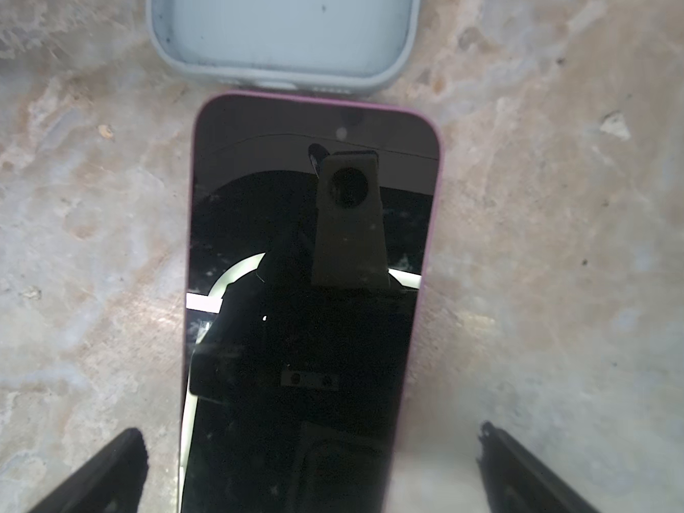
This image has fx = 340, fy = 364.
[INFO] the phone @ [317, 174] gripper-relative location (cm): 0.2 right; 6.1 up; 3.9 forward
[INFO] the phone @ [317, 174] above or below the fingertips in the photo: above
